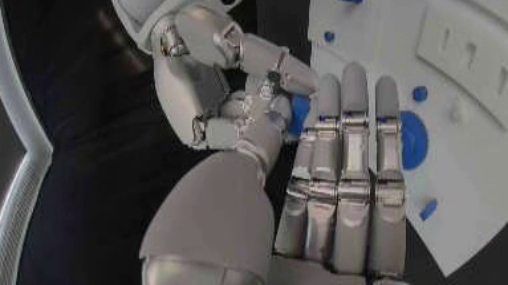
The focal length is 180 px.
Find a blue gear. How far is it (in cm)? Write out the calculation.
Pixel: (411, 139)
Edges: (414, 113), (414, 169)
Span in pixels = 169 − 113 = 56 px
Physical span ≈ 5.4 cm
Distance from the camera = focal length × physical span / span in pixels = 180 × 5.4 / 56 = 17.4 cm
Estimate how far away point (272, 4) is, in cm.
46.4
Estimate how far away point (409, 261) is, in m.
0.215
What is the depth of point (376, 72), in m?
0.213
